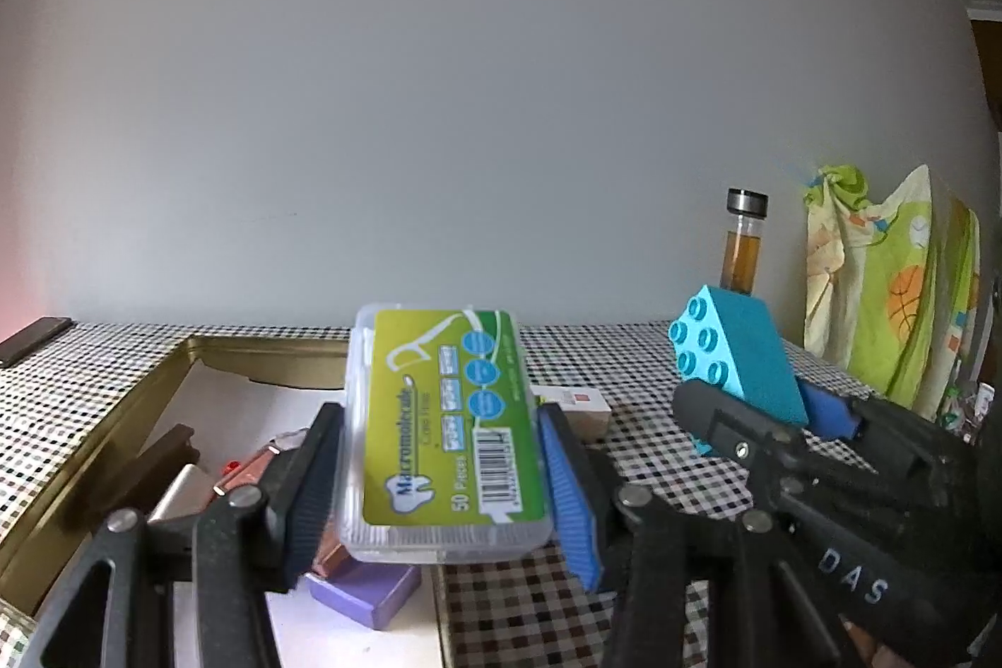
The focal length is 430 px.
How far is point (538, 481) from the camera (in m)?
0.10
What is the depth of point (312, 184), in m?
0.48
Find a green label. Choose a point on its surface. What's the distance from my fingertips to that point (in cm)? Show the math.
Where the fingertips would meet: at (438, 415), depth ≈ 13.1 cm
Green label: at (450, 427), depth ≈ 10.5 cm
Forward = object depth - fingertip depth = 10.5 - 13.1 = -2.6 cm
Right of the fingertips ≈ 0.3 cm
Down from the fingertips ≈ -0.4 cm
Total distance = sqrt(forward^2 + right^2 + down^2) = sqrt((-2.6)^2 + 0.3^2 + (-0.4)^2) = 2.6 cm
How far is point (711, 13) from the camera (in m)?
0.47
